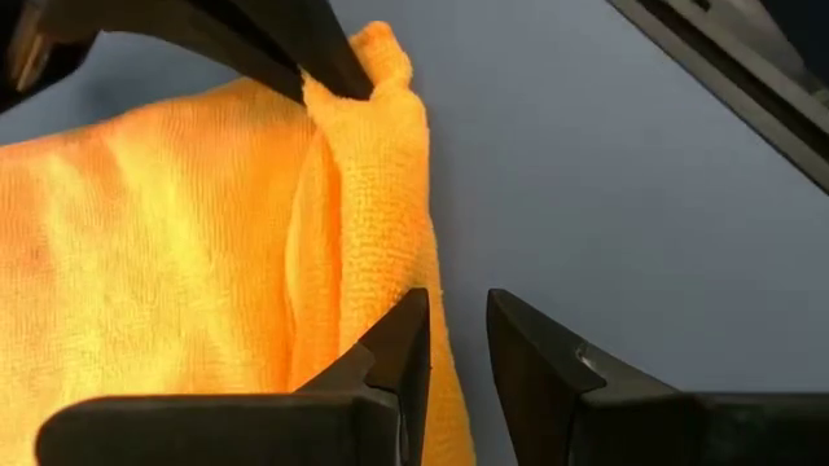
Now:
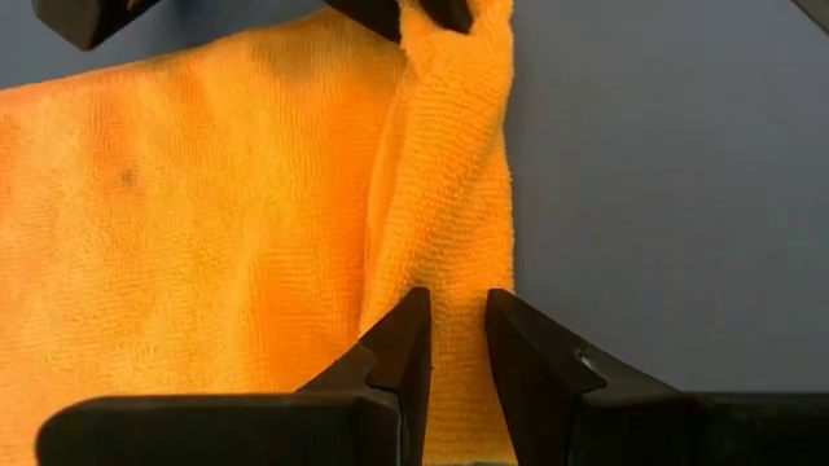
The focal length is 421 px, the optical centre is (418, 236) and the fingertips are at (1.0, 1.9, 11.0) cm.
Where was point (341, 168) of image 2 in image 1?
[251, 236]
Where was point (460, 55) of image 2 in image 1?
[370, 119]
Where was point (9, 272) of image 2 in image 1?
out of view
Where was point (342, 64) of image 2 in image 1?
[251, 131]
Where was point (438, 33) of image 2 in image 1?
[340, 101]
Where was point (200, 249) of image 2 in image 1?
[110, 326]
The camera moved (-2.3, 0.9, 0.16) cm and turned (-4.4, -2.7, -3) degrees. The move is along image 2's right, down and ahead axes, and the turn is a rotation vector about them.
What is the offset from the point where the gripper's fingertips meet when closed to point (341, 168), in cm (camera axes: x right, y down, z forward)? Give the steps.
Same point in image 1: (251, 236)
Lens distortion: small
Corrected for the turn = (251, 236) rotated by (4.4, 2.7, 3) degrees = (274, 196)
Shift in x = 274 - 341 = -67 px
Pixels from centre = 274 - 418 = -144 px
Depth = (focal length * move right - pixels from centre * move ahead) / shift = (421 * (-2.3) - (-144) * 0.16) / (-67) = (-968.3 - (-23.04)) / (-67) = -945.26 / (-67) = 14.1 cm
Right of the camera = (x - centre x) * depth / focal length = (341 - 418) * 14.1 / 421 = -2.6 cm
Down from the camera = (y - centre y) * depth / focal length = (168 - 236) * 14.1 / 421 = -2.3 cm
Offset = (right, down, depth) - fingertips = (-2.6, -2.3, 14.1) - (1.0, 1.9, 11.0) = (-3.6, -4.2, 3.1) cm
Between the fingers? no
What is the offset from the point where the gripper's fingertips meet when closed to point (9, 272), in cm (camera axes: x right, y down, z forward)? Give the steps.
Same point in image 1: out of view, so can't triangulate
Depth by eye ~ 15.5 cm
Right of the camera = (x - centre x) * depth / focal length = (9 - 418) * 15.5 / 421 = -15.1 cm
Down from the camera = (y - centre y) * depth / focal length = (272 - 236) * 15.5 / 421 = 1.3 cm
Offset = (right, down, depth) - fingertips = (-15.1, 1.3, 15.5) - (1.0, 1.9, 11.0) = (-16.1, -0.6, 4.5) cm
Between the fingers? no
